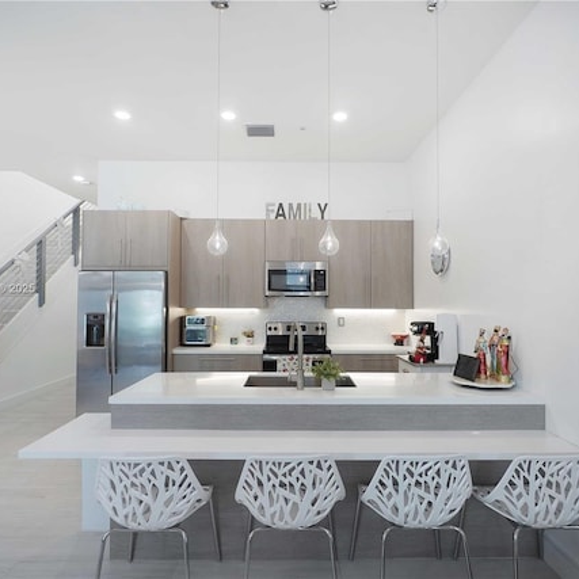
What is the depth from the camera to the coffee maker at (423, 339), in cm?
381.8
